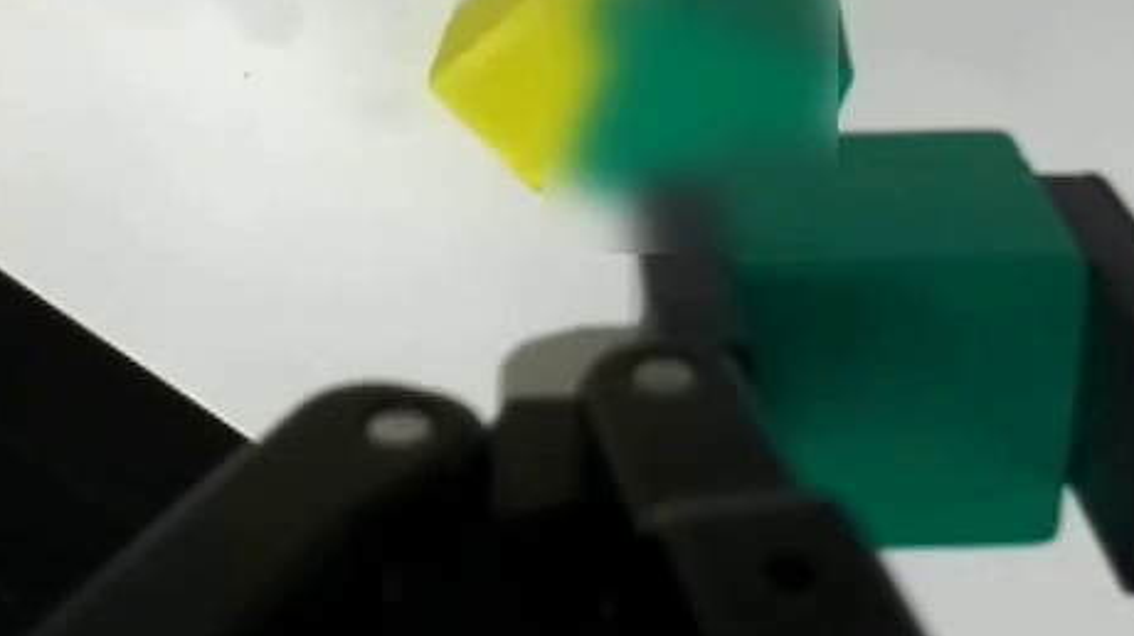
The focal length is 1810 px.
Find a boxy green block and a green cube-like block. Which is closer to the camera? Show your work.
Boxy green block: at (905, 262), depth: about 14.9 cm
Green cube-like block: at (721, 28), depth: about 23.3 cm
Depths: 14.9 < 23.3
Closer to the camera: boxy green block
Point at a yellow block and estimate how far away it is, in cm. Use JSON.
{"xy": [511, 70], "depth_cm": 30.0}
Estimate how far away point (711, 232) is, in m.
0.153
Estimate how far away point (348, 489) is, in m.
0.112
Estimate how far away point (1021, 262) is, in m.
0.150
